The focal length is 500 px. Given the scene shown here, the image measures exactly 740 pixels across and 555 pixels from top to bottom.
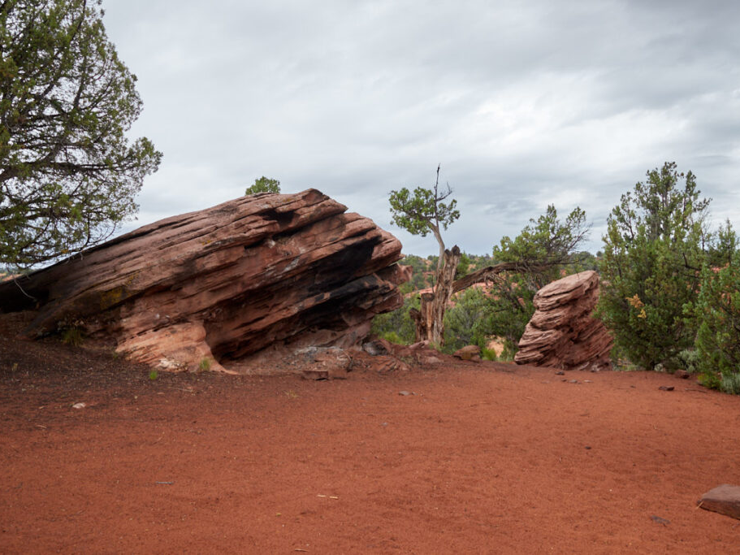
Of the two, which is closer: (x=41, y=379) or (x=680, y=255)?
(x=41, y=379)

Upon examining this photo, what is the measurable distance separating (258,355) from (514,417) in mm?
8411

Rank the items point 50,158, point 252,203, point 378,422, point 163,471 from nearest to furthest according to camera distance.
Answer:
1. point 163,471
2. point 378,422
3. point 50,158
4. point 252,203

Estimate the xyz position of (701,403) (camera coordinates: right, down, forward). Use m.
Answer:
(7.26, 2.76, 10.81)

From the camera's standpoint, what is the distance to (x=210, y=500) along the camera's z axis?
5720mm

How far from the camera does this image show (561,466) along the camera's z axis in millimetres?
7154

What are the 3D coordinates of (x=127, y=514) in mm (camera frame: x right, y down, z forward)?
(-2495, 2441, 5266)

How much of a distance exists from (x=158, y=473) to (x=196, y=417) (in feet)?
8.30

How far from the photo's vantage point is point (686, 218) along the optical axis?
1575 cm

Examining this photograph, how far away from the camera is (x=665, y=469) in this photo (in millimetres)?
7083

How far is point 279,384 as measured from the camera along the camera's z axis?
473 inches

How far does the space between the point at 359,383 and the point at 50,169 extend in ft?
29.9

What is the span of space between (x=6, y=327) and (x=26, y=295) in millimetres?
923

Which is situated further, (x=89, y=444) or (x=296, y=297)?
(x=296, y=297)

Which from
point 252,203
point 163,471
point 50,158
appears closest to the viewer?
point 163,471

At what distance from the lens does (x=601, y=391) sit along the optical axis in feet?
40.8

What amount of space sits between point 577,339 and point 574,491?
15.6 m

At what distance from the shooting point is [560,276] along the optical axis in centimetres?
2494

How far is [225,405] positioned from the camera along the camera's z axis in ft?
32.3

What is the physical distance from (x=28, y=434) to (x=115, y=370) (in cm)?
397

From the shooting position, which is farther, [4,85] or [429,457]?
[4,85]

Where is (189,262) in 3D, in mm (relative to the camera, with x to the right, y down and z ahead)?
(-4475, -363, 12673)

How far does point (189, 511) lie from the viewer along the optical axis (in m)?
5.42
